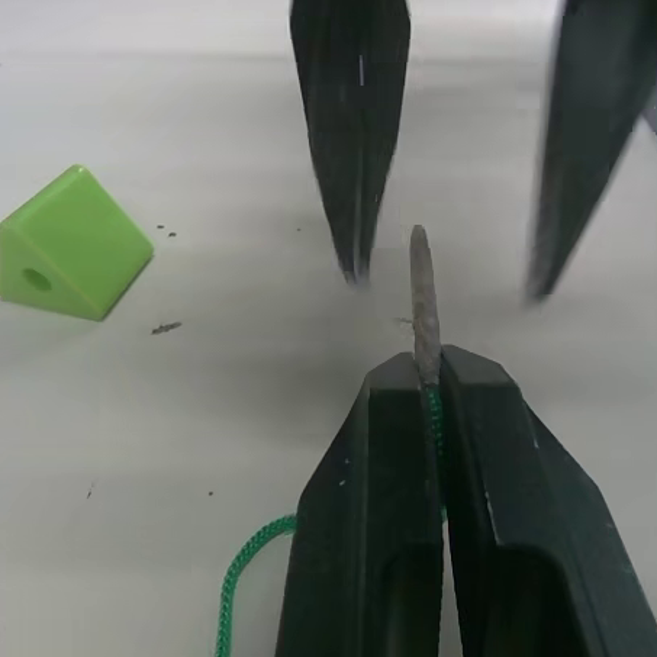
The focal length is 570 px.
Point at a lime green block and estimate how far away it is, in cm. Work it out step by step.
Position in the image: (73, 245)
Endpoints: (16, 302), (123, 209)
Size in the image = √((123 - 16)² + (302 - 209)²) = 142 px
Real size ≈ 3.8 cm
Depth = focal length · real size / size in the image = 570 · 3.8 / 142 = 15.3 cm
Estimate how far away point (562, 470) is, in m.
0.07
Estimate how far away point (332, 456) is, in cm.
7.4
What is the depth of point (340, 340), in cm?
14.6
